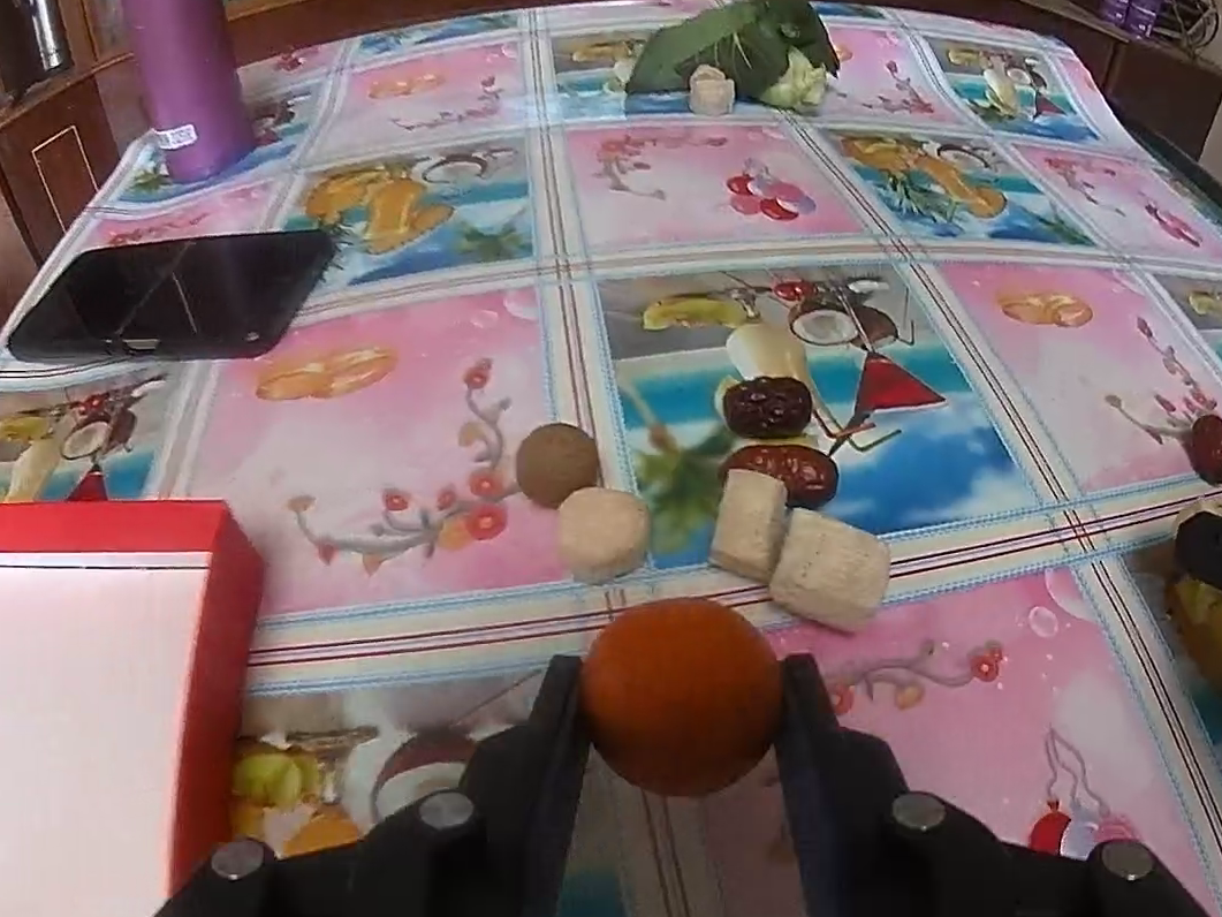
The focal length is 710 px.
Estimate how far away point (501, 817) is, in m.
0.078
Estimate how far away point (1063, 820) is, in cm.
14.3
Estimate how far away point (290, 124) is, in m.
0.378
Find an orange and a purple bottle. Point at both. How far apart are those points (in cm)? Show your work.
Orange: pixel (678, 684), depth ≈ 10.6 cm
Purple bottle: pixel (205, 66), depth ≈ 29.1 cm
Gap across the image ≈ 39.6 cm
Depth gap = 29.1 − 10.6 = 18.5 cm
Straight-line distance = √(gap across the image² + depth gap²) = √(39.6² + 18.5²) = 43.7 cm
